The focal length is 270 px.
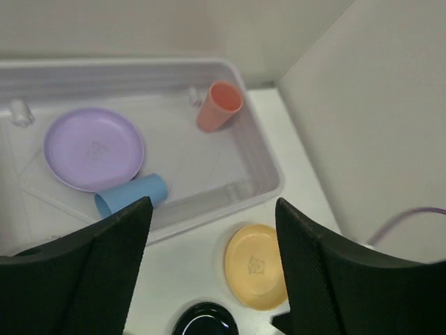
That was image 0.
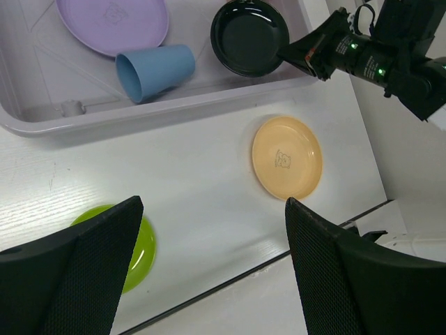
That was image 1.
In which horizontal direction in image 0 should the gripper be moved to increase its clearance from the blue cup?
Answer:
right
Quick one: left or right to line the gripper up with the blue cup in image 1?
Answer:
left
